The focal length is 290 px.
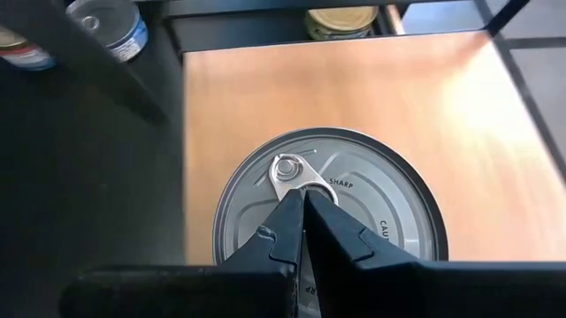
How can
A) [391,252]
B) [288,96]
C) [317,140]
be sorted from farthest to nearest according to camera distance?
[288,96] → [317,140] → [391,252]

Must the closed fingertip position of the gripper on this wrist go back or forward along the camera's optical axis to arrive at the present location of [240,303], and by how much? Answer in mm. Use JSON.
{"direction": "back", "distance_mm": 74}

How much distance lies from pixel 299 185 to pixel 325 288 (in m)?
0.04

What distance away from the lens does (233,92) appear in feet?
0.48

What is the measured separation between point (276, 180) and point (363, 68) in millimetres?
86

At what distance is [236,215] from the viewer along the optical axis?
0.362 feet

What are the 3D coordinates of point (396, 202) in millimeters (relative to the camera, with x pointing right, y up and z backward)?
(44, -17, -112)

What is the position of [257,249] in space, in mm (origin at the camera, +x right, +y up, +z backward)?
(-6, -20, -64)

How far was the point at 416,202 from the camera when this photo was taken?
0.11 metres

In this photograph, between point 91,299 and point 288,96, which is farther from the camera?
point 288,96

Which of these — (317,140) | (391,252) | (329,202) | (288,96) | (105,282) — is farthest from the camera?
(288,96)

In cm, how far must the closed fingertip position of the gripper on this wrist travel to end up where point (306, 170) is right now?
1.4

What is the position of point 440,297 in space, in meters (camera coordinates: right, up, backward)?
(0.020, -0.017, -0.035)

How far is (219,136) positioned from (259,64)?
1.77 inches

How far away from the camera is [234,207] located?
0.11 m

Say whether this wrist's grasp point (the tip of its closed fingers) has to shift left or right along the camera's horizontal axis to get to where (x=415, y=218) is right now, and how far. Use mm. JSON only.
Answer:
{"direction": "right", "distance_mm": 41}

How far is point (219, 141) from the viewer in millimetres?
137

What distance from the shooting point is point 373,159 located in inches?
4.66

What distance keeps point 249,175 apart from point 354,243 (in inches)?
2.29

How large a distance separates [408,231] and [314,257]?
0.04 meters

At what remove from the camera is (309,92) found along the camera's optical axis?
5.82 inches

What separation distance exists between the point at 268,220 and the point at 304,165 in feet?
0.12

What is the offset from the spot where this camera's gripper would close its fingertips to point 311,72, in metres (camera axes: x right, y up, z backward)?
(0.005, 0.064, -0.042)

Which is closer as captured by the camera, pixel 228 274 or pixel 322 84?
pixel 228 274

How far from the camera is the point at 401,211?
111 millimetres

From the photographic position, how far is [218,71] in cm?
14.9

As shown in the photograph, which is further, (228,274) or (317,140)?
(317,140)
